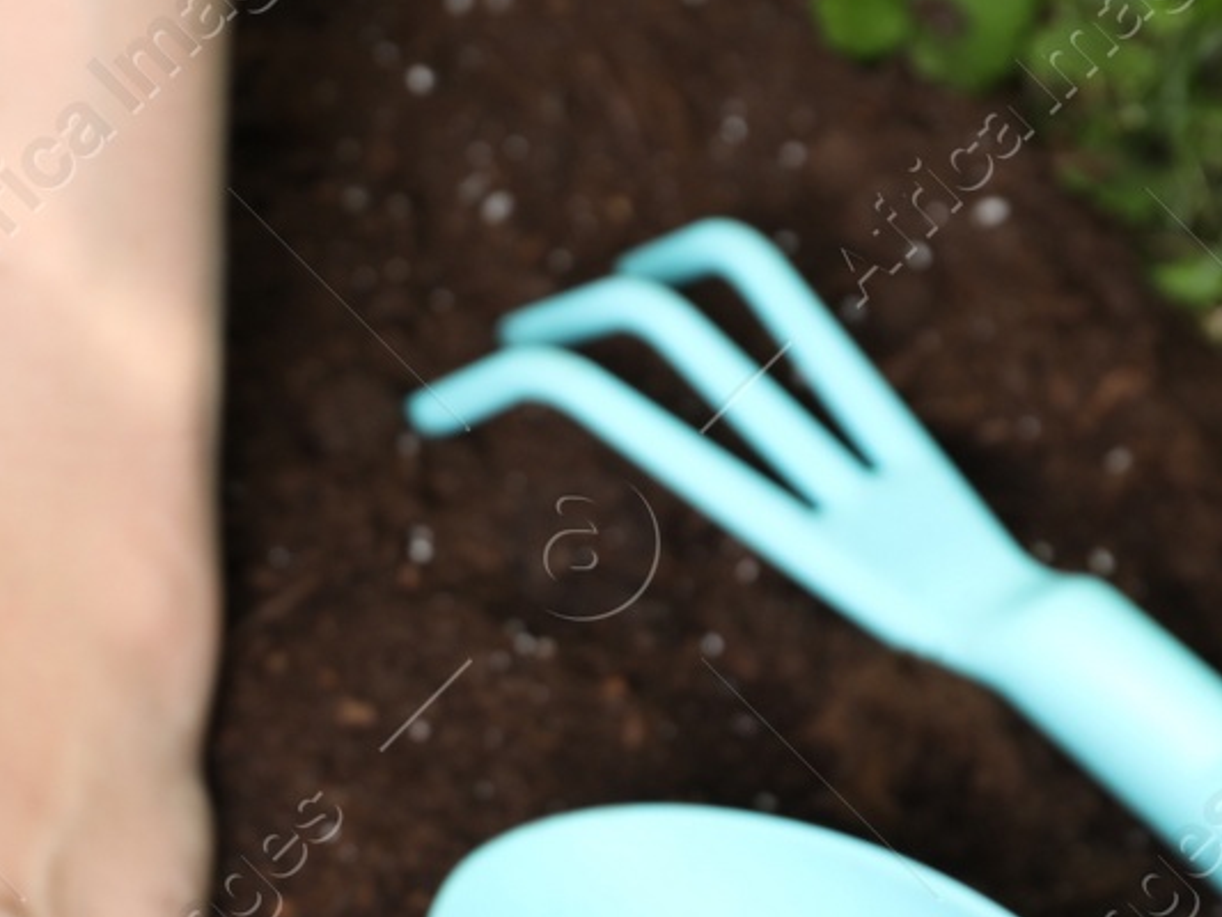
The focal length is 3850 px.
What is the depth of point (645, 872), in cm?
62.9
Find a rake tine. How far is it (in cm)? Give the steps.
Location: (638, 445)
Endpoints: (459, 367), (844, 555)
Size in pixels = sqrt((844 - 459)**2 + (555 - 367)**2) = 428 px
Physical size ~ 7.4 cm
Distance = focal length * physical size / size in pixels = 3850 * 7.4 / 428 = 66.6 cm
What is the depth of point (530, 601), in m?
0.681
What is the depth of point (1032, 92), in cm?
74.5
